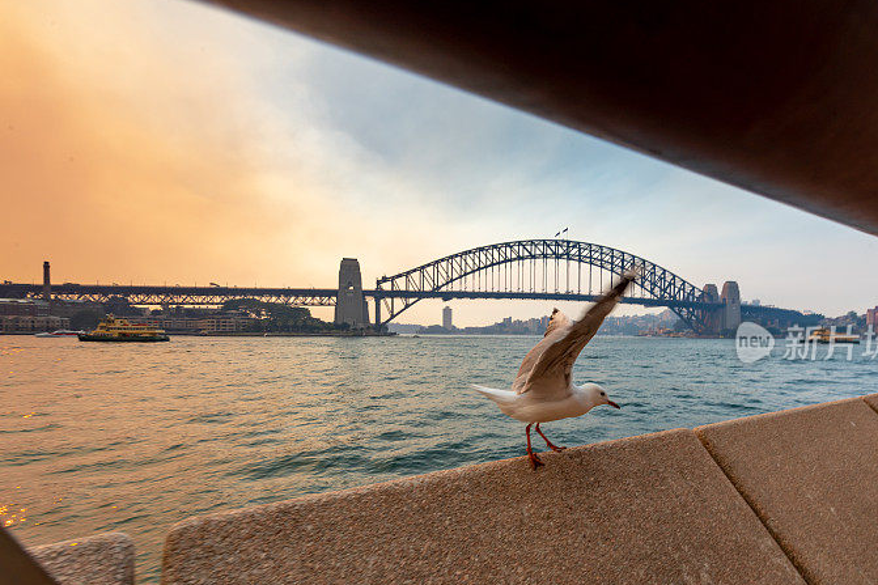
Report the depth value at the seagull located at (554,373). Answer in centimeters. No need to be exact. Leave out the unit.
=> 104
